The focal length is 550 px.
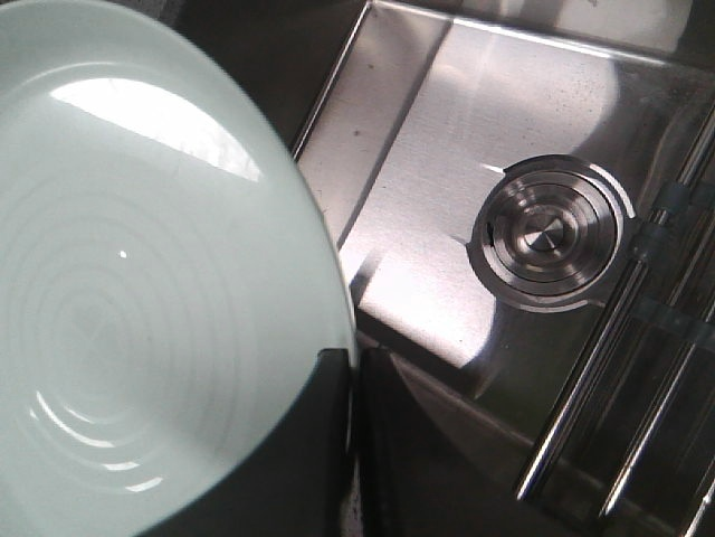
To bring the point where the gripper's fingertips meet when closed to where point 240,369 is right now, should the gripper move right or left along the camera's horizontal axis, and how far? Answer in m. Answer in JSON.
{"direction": "left", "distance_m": 0.030}

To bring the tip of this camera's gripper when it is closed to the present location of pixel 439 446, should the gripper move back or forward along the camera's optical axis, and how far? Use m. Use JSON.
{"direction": "back", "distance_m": 0.041}

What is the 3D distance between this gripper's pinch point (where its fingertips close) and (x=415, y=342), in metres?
0.387

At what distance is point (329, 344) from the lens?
136 mm

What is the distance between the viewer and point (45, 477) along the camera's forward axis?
163 millimetres

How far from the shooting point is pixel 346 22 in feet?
1.909

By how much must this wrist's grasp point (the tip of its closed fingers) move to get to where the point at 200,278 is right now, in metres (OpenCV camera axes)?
(-0.042, -0.021, 0.030)

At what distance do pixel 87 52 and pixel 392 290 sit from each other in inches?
15.32

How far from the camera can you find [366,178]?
55.5 centimetres

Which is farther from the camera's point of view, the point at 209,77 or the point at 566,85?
the point at 566,85

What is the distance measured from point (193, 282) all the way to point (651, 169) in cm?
41.1

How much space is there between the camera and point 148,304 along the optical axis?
15.5cm

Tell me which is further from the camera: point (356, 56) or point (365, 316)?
point (356, 56)

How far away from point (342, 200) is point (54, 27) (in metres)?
0.414

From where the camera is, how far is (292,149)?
59.2 cm

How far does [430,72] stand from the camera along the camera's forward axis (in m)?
0.551

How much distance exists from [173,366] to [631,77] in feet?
1.499

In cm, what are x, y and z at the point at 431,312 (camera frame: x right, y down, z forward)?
(6.8, 6.0, 49.9)

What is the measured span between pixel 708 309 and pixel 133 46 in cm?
40.2

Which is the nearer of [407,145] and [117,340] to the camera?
[117,340]

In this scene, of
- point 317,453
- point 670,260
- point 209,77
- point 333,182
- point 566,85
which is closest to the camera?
point 317,453

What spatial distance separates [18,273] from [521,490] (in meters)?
0.387

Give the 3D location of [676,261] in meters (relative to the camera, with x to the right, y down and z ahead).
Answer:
(0.234, 0.012, 0.408)

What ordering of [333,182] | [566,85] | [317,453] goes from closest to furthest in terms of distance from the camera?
1. [317,453]
2. [566,85]
3. [333,182]

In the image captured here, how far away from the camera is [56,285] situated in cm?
16.6

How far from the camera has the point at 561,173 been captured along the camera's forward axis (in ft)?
1.562

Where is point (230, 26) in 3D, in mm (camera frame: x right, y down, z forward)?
(-109, -190, 484)
